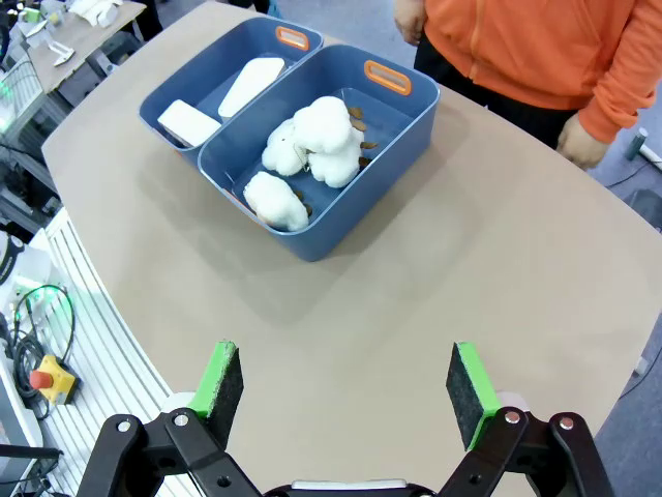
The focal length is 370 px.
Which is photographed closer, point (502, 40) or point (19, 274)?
point (502, 40)

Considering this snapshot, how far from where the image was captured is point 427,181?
0.478 m

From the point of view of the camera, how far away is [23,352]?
2.145 ft

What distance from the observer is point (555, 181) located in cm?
44.4

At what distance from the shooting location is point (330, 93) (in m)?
0.558

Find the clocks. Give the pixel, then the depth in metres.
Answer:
(187, 122), 0.492 metres

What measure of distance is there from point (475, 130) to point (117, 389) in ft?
2.500

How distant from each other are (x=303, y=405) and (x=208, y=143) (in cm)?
33.8

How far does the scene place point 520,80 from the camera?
0.505 m

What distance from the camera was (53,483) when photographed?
0.537 m

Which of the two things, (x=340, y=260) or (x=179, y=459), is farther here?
(x=340, y=260)

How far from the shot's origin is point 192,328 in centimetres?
45.7

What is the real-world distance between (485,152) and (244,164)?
34.3 cm

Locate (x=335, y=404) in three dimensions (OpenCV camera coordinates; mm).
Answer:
(4, 164, 392)

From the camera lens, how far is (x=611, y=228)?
404mm

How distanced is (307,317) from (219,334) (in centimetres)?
11.5

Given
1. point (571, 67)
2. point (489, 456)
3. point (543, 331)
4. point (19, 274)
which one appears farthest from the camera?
point (19, 274)

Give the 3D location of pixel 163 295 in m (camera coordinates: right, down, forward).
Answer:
(-0.234, 0.056, 0.484)
